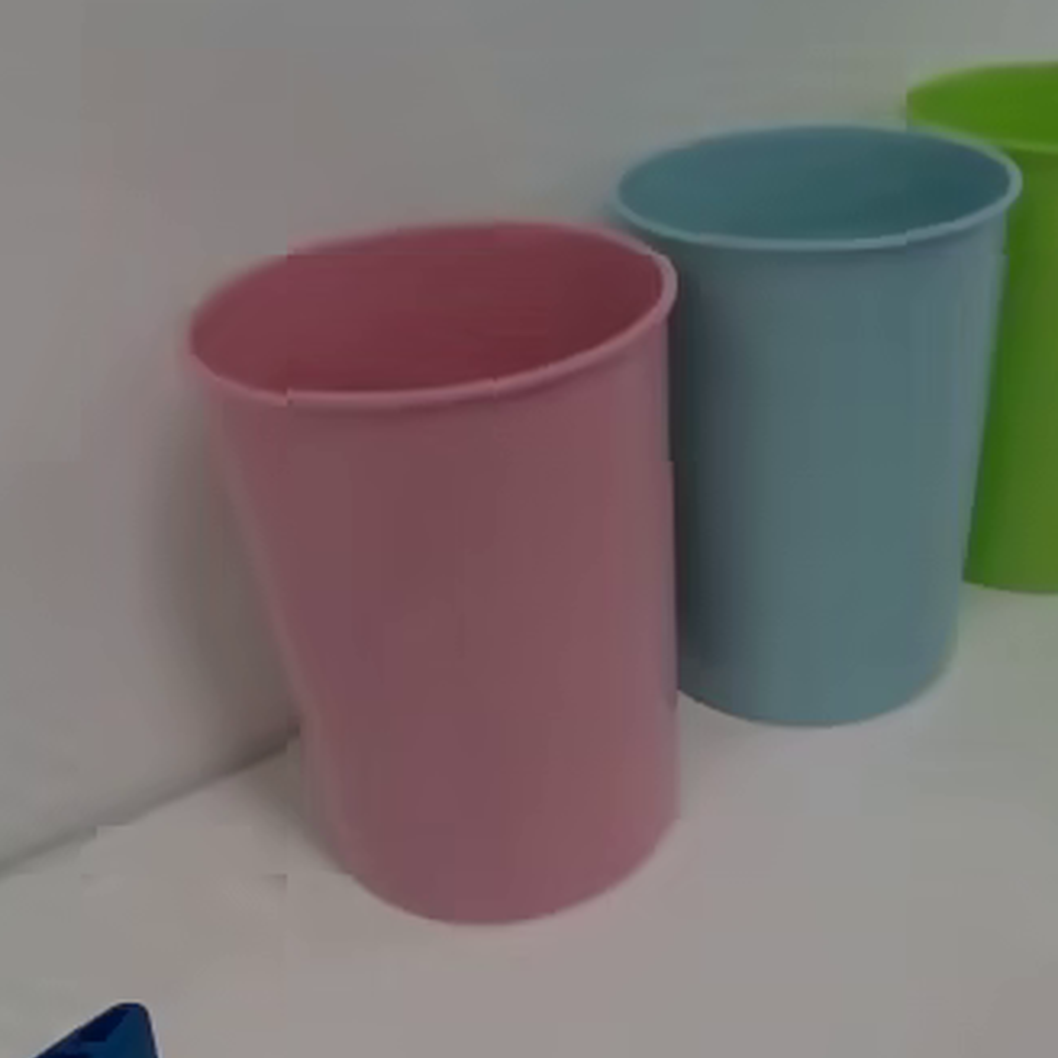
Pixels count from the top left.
<question>Check whether the pink bin measures more than 0.1 m from side to side.</question>
<answer>Yes</answer>
<question>The pink bin: how long?</question>
<answer>0.265 m</answer>
<question>how far away is the pink bin from the camera in this shot</question>
<answer>0.394 m</answer>
